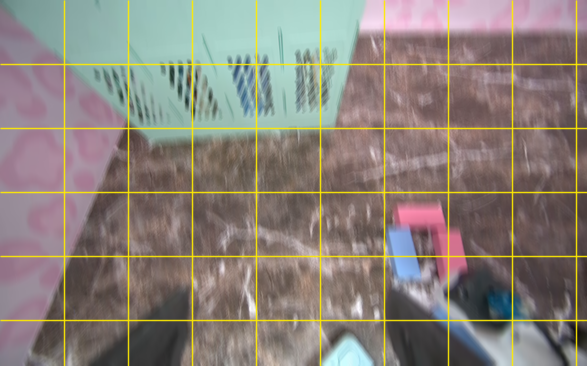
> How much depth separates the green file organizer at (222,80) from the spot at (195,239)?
about 4.2 cm
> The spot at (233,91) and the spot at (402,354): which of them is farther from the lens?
the spot at (233,91)
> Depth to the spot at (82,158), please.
about 35.9 cm
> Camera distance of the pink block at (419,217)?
about 28.3 cm
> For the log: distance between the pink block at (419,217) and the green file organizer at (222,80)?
about 31.4 cm
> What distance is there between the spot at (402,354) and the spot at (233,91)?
about 29.1 cm
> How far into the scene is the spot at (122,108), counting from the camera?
about 29.2 cm
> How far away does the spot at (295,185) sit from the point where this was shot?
about 32.6 cm
